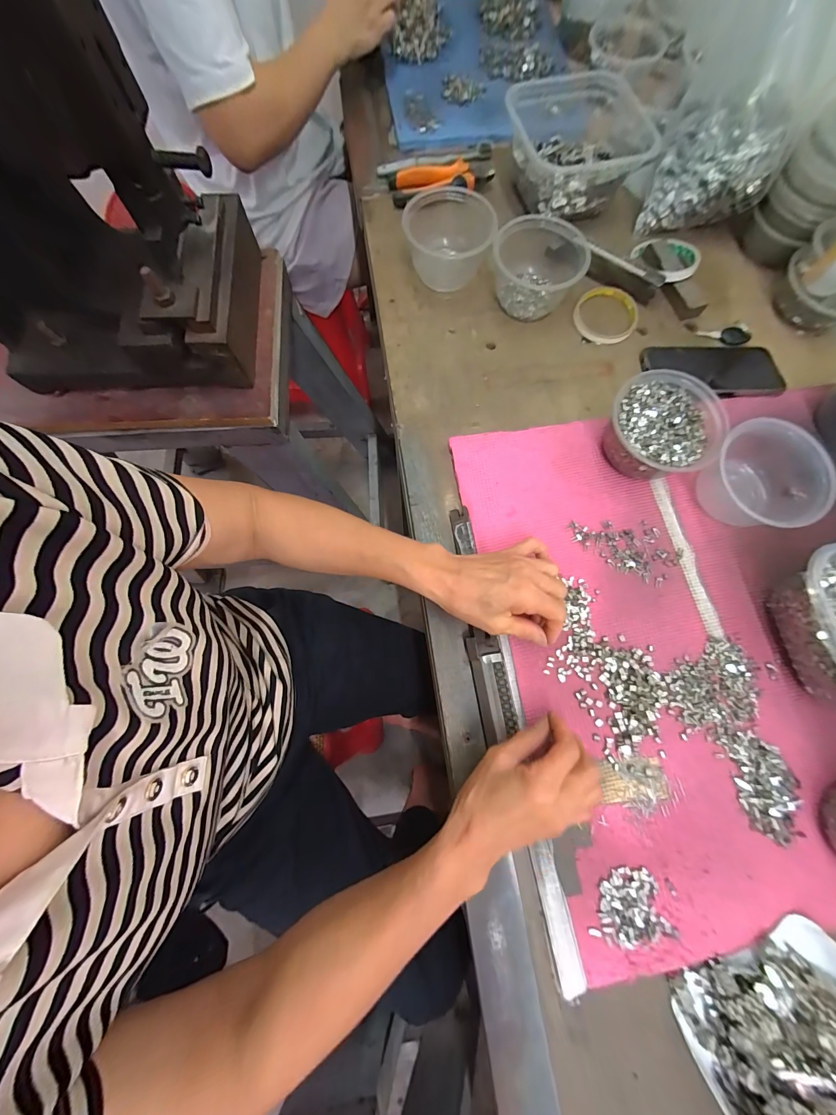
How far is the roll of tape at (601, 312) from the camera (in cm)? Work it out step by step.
Endpoints: (572, 315), (638, 315)
Physical size ≈ 8.9 cm
Size in pixels = 638 - 572 = 66 px
Focal length ≈ 350 px
Depth = focal length · physical size / size in pixels = 350 · 8.9 / 66 = 47.2 cm
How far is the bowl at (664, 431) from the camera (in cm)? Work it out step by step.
Endpoints: (603, 429), (728, 429)
Physical size ≈ 13.9 cm
Size in pixels = 728 - 603 = 125 px
Depth = focal length · physical size / size in pixels = 350 · 13.9 / 125 = 38.9 cm
